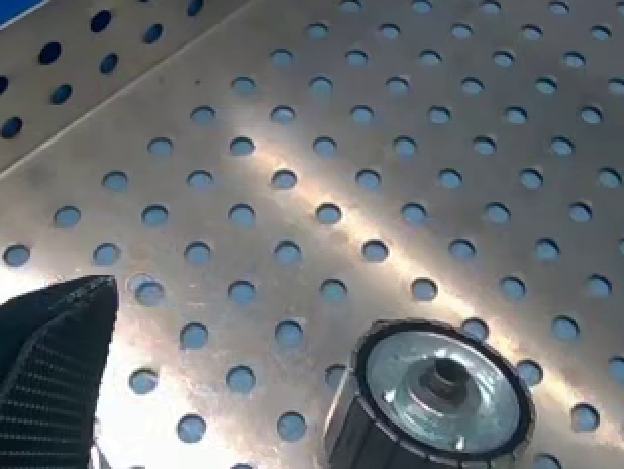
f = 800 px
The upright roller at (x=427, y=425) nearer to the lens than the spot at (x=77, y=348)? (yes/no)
No.
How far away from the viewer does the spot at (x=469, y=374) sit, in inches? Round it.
Looks like 7 inches.
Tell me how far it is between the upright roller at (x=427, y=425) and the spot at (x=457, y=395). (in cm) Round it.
Around 1 centimeter.
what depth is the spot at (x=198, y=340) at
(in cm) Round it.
That's 20 centimeters.
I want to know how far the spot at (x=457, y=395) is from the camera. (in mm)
About 163 millimeters from the camera.
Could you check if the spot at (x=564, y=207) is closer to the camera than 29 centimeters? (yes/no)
Yes.
